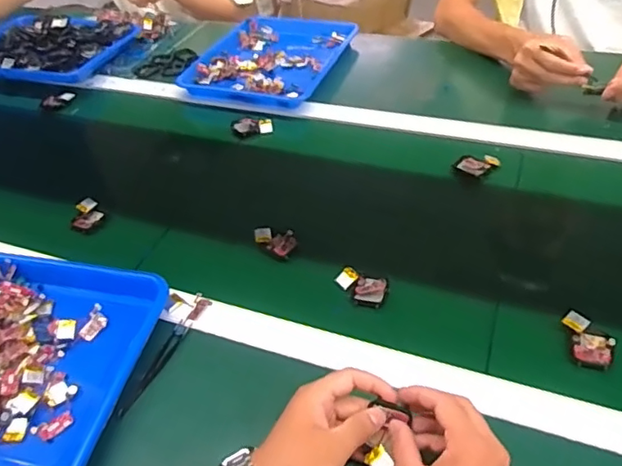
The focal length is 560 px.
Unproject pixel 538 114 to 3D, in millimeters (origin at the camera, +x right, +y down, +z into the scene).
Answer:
(361, -189, 905)

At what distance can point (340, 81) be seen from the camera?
1.031 metres

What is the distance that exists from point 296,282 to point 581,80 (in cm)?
52.3

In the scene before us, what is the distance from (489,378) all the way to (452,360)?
0.120 ft

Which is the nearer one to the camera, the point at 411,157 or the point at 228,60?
the point at 411,157

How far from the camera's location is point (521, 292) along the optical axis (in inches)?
45.63

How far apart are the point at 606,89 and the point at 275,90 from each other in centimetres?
48.9

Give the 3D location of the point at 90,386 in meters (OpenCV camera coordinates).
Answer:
(-0.214, 0.149, 0.530)

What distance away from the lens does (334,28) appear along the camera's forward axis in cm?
108.1

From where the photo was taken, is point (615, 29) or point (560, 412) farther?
point (615, 29)

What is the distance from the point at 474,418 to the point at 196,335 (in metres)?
0.292

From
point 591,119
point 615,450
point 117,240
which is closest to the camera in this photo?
point 615,450

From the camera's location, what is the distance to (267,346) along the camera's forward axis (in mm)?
569

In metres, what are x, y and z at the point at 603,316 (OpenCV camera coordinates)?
(0.536, 0.154, 1.054)

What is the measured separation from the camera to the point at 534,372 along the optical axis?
535 mm

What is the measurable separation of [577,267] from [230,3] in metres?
0.954

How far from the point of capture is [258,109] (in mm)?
892

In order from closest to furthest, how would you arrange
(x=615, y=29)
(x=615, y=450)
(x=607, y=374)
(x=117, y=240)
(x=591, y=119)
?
(x=615, y=450), (x=607, y=374), (x=117, y=240), (x=591, y=119), (x=615, y=29)

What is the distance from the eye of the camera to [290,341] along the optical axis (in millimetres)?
570

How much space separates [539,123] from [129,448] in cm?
75.4

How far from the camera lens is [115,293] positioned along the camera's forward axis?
1.959ft

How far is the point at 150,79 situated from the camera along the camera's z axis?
3.259 feet

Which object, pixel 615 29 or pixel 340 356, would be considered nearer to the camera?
pixel 340 356
